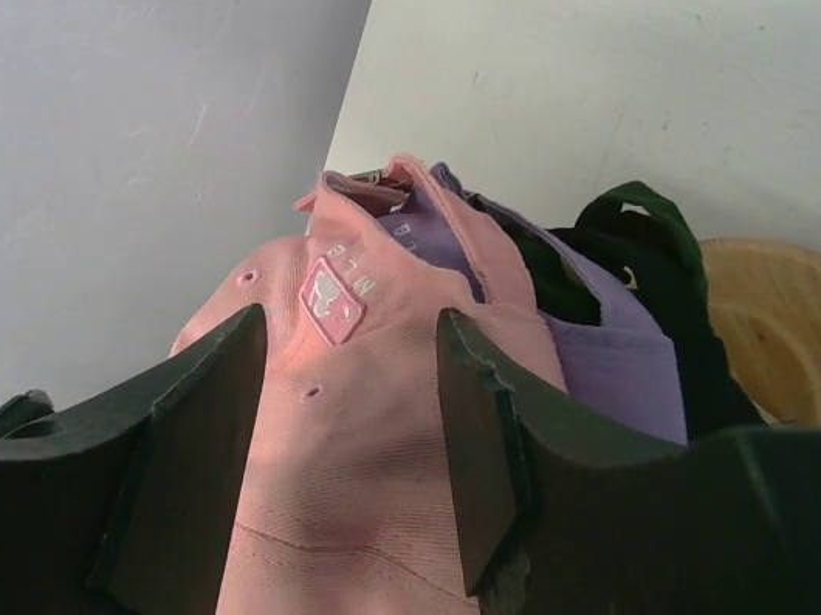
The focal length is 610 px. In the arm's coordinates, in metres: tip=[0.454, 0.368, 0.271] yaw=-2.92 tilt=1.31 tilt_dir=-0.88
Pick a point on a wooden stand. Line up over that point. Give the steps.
Wooden stand: at (795, 321)
Where the gripper would land: (426, 322)
Error right in the image ≈ -0.002 m
Error up in the image ≈ 0.006 m
Image right, in the arm's axes = (cos(yaw), sin(yaw)) = (cos(-2.92), sin(-2.92)) = (-0.976, -0.220)
Image up, in the arm's axes = (-sin(yaw), cos(yaw)) = (0.220, -0.976)
Move = error right × image right + error up × image up = -0.002 × (-0.976, -0.220) + 0.006 × (0.220, -0.976) = (0.003, -0.005) m
New position = tip + move = (0.454, 0.368) + (0.003, -0.005) = (0.457, 0.363) m
Length of the move = √(0.003² + (-0.005)²) = 0.006 m
Lined up before the move (within 0.02 m)? 0.006 < 0.02, so yes
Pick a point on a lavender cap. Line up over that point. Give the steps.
Lavender cap: at (609, 352)
Where the gripper would land: (426, 322)
Error right in the image ≈ 0.026 m
Error up in the image ≈ -0.008 m
Image right, in the arm's axes = (cos(yaw), sin(yaw)) = (cos(-2.92), sin(-2.92)) = (-0.976, -0.220)
Image up, in the arm's axes = (-sin(yaw), cos(yaw)) = (0.220, -0.976)
Move = error right × image right + error up × image up = 0.026 × (-0.976, -0.220) + (-0.008) × (0.220, -0.976) = (-0.027, 0.002) m
New position = tip + move = (0.454, 0.368) + (-0.027, 0.002) = (0.427, 0.370) m
Length of the move = √((-0.027)² + 0.002²) = 0.027 m
Lined up before the move (within 0.02 m)? 0.027 ≥ 0.02, so no
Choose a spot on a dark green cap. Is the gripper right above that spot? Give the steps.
Dark green cap: at (656, 243)
Where the gripper would land: (426, 322)
Error right in the image ≈ 0.019 m
Error up in the image ≈ 0.025 m
Image right, in the arm's axes = (cos(yaw), sin(yaw)) = (cos(-2.92), sin(-2.92)) = (-0.976, -0.220)
Image up, in the arm's axes = (-sin(yaw), cos(yaw)) = (0.220, -0.976)
Move = error right × image right + error up × image up = 0.019 × (-0.976, -0.220) + 0.025 × (0.220, -0.976) = (-0.013, -0.029) m
New position = tip + move = (0.454, 0.368) + (-0.013, -0.029) = (0.441, 0.339) m
Length of the move = √((-0.013)² + (-0.029)²) = 0.032 m
Lined up (within 0.02 m)? 0.032 ≥ 0.02, so no
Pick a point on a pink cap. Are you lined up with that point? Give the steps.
Pink cap: at (346, 491)
Where the gripper would land: (426, 322)
Error right in the image ≈ -0.006 m
Error up in the image ≈ -0.043 m
Image right, in the arm's axes = (cos(yaw), sin(yaw)) = (cos(-2.92), sin(-2.92)) = (-0.976, -0.220)
Image up, in the arm's axes = (-sin(yaw), cos(yaw)) = (0.220, -0.976)
Move = error right × image right + error up × image up = -0.006 × (-0.976, -0.220) + (-0.043) × (0.220, -0.976) = (-0.004, 0.043) m
New position = tip + move = (0.454, 0.368) + (-0.004, 0.043) = (0.450, 0.411) m
Length of the move = √((-0.004)² + 0.043²) = 0.043 m
Lined up (within 0.02 m)? 0.043 ≥ 0.02, so no
